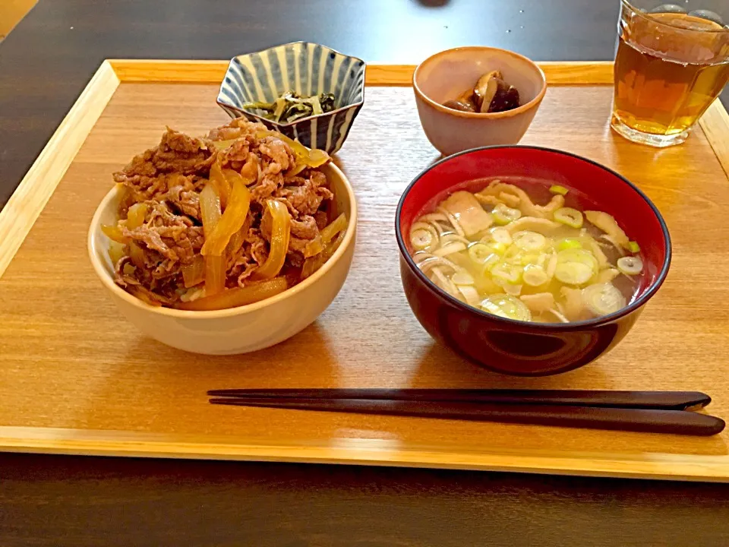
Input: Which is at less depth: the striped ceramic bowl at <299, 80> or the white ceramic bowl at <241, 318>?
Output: The white ceramic bowl
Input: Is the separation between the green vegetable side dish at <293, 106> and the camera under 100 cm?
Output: Yes
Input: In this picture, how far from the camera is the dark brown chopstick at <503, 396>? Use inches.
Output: 15.3 in
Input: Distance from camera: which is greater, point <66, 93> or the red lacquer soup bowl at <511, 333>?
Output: Point <66, 93>
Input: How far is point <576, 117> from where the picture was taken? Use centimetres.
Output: 56.6 cm
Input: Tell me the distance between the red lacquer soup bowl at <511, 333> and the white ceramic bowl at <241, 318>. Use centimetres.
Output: 11.6 cm
